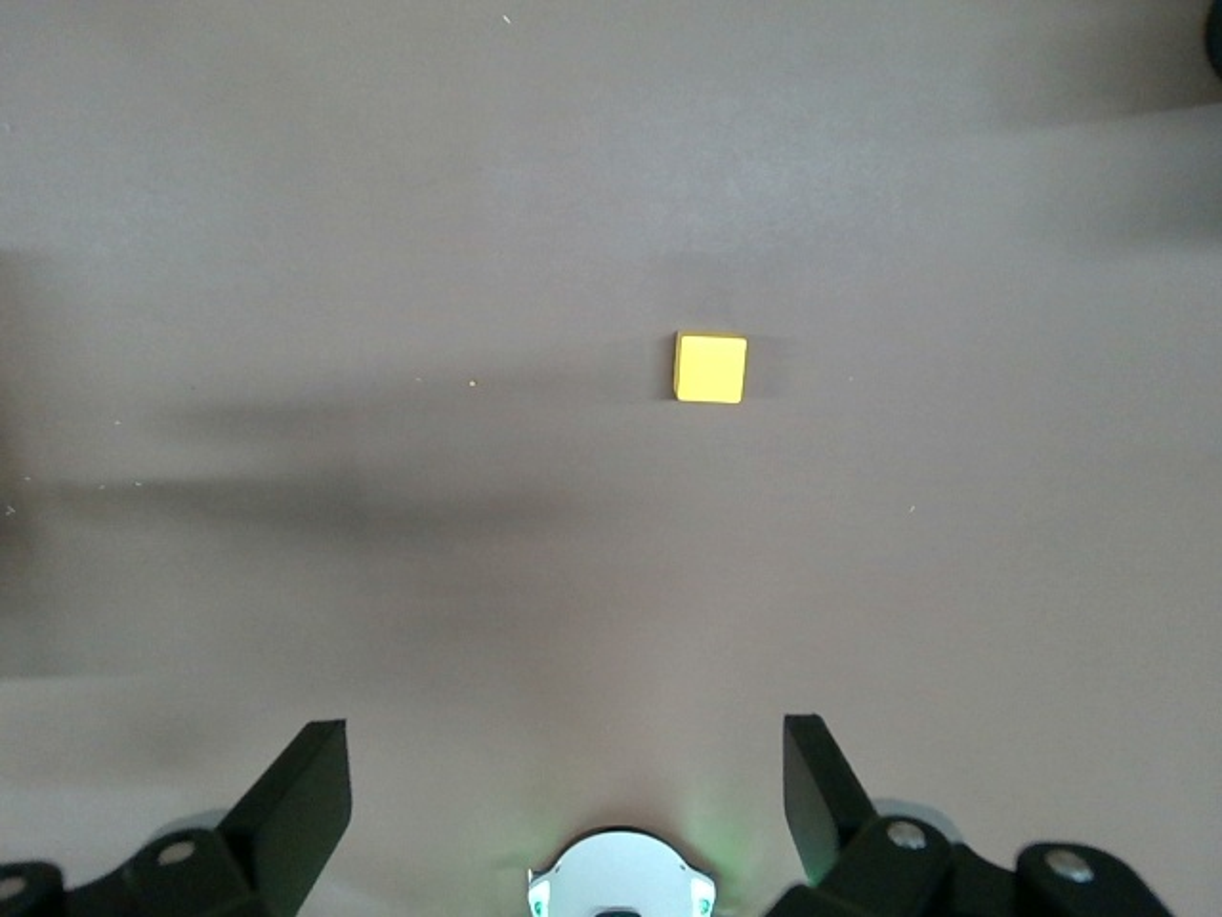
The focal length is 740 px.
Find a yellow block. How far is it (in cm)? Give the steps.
Position in the image: (711, 369)
Endpoints: (672, 366), (745, 371)
Span in the image = sqrt((745 - 672)**2 + (371 - 366)**2) = 73 px
True span ~ 5.5 cm
Distance = focal length * true span / span in the image = 740 * 5.5 / 73 = 55.8 cm
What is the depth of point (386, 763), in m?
0.719
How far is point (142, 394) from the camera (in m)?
0.625
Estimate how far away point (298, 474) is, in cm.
64.2
